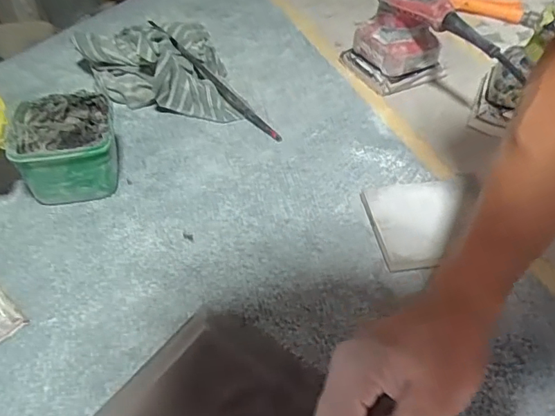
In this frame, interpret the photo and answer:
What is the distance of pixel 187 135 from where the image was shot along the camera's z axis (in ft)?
1.99

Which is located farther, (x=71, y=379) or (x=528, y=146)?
(x=71, y=379)

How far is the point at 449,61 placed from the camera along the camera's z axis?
70.4 centimetres

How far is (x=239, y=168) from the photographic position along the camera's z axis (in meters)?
0.57

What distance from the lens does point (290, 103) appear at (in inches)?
26.04

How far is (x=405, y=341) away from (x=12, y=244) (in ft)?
1.23

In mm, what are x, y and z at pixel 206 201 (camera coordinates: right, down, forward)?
(-73, -7, 527)

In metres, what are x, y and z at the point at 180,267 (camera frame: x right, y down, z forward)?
(-0.088, 0.054, 0.468)

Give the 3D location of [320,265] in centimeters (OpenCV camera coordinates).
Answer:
(4.0, 5.3, 47.3)

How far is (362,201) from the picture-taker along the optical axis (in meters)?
0.53

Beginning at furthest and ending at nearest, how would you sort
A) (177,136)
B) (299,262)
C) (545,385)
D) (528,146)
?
1. (177,136)
2. (299,262)
3. (545,385)
4. (528,146)

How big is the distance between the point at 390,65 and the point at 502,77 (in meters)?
0.14

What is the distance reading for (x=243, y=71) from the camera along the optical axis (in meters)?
0.70

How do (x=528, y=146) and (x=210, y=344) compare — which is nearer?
(x=528, y=146)

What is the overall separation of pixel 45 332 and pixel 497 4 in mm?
838

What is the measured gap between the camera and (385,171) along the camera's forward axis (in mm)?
569

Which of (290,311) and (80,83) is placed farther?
(80,83)

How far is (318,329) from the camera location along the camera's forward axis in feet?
1.39

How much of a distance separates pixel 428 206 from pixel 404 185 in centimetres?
4.0

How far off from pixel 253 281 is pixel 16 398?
0.20 metres

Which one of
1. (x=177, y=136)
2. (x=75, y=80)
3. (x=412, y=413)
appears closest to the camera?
(x=412, y=413)

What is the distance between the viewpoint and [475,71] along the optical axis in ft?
2.31
